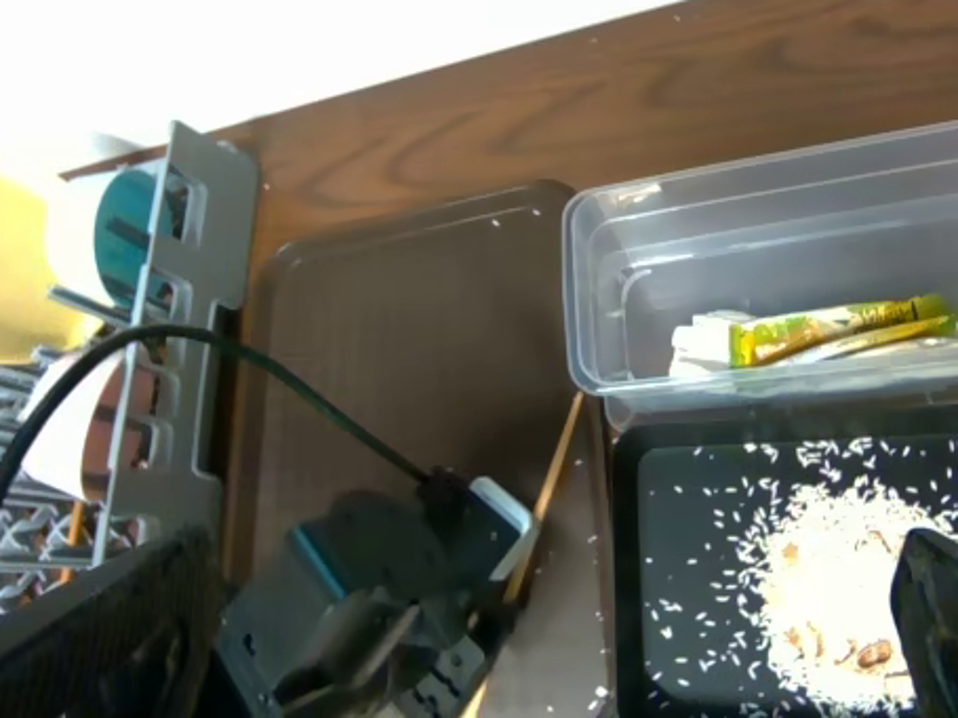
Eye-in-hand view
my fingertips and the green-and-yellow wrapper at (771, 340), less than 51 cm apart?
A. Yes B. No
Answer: A. Yes
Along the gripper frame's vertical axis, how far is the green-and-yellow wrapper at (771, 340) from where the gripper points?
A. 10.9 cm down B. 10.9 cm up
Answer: A. 10.9 cm down
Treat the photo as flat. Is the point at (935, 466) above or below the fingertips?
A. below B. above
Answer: B. above
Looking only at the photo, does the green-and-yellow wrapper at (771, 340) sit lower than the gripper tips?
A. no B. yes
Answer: A. no
